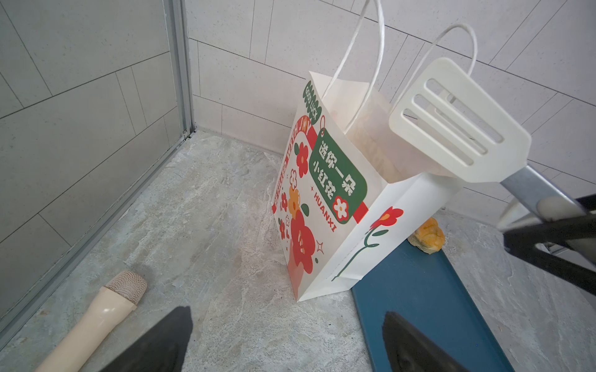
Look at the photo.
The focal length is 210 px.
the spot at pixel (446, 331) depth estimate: 42 centimeters
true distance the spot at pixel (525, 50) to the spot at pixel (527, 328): 56 centimeters
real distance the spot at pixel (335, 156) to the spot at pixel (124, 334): 36 centimeters
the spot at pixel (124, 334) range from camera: 29 centimeters
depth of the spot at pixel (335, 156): 22 centimeters
